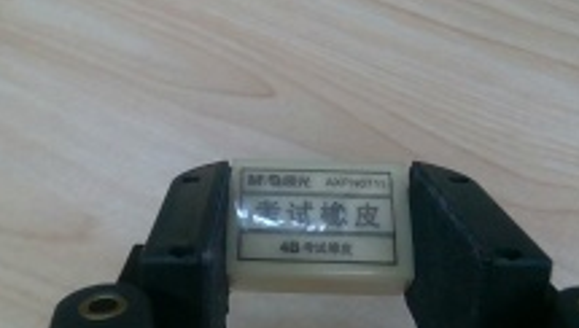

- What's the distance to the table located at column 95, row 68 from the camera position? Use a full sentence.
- The distance between the camera and the table located at column 95, row 68 comes out to 18.2 centimeters.
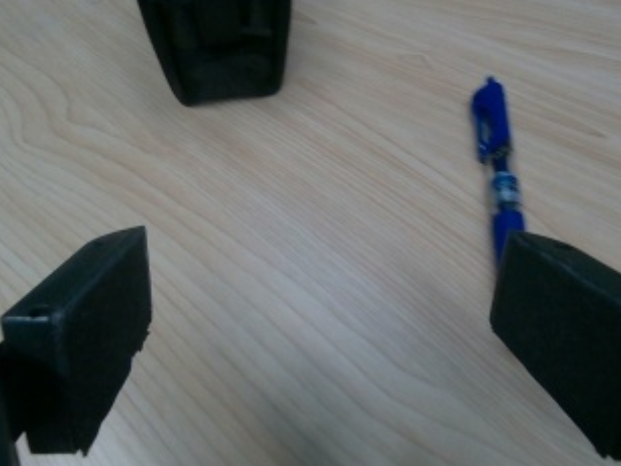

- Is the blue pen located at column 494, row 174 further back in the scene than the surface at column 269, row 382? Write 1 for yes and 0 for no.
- 1
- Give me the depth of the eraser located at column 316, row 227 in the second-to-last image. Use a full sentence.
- The depth of the eraser located at column 316, row 227 in the second-to-last image is 10.3 centimeters.
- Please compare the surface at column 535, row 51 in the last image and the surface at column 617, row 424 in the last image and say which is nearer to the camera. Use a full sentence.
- Looking at the surface at column 535, row 51 in the last image and the surface at column 617, row 424 in the last image, what sits nearer the lens is the surface at column 617, row 424 in the last image.
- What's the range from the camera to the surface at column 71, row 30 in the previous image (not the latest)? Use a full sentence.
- The distance between the camera and the surface at column 71, row 30 in the previous image (not the latest) comes out to 18.9 centimeters.
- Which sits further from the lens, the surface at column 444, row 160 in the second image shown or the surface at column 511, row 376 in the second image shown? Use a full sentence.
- Between the surface at column 511, row 376 in the second image shown and the surface at column 444, row 160 in the second image shown, the greater distance from the camera belongs to the surface at column 444, row 160 in the second image shown.
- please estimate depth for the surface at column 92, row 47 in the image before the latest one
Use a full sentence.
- The surface at column 92, row 47 in the image before the latest one is at a depth of 18.6 centimeters.
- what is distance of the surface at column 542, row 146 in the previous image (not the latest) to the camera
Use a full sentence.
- By my estimate, the surface at column 542, row 146 in the previous image (not the latest) is 17.3 centimeters from the camera.
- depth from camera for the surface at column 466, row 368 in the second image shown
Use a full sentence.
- The distance from the camera to the surface at column 466, row 368 in the second image shown is 14.7 centimeters.
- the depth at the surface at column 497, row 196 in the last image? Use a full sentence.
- The distance between the camera and the surface at column 497, row 196 in the last image comes out to 18.2 centimeters.
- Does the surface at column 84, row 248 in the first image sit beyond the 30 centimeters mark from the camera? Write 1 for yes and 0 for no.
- 0
